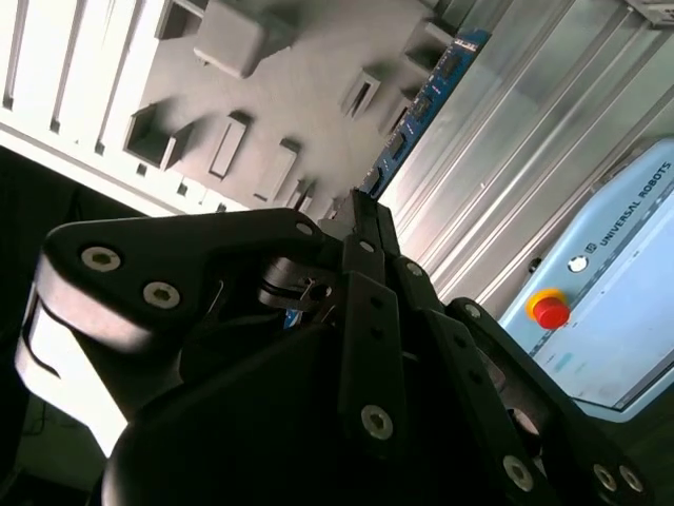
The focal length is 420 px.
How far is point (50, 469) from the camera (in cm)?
180.7
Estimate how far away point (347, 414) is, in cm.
6.6
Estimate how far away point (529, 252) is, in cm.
41.3
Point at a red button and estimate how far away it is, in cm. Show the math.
Position in the image: (551, 311)
Opposite edges: (540, 301), (563, 325)
Apparent span = √((563 − 540)² + (325 − 301)²) = 33 px
True span ≈ 2.9 cm
Distance from the camera = focal length × true span / apparent span = 420 × 2.9 / 33 = 36.9 cm
